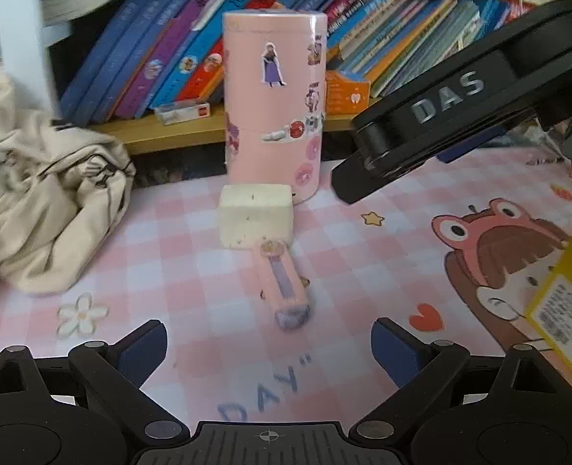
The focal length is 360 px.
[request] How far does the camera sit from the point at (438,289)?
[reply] Somewhere near 25.1 centimetres.
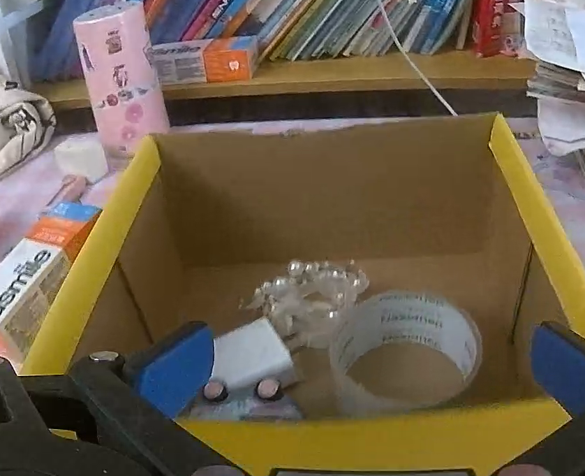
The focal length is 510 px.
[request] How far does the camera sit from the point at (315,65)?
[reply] Somewhere near 63.5 centimetres.
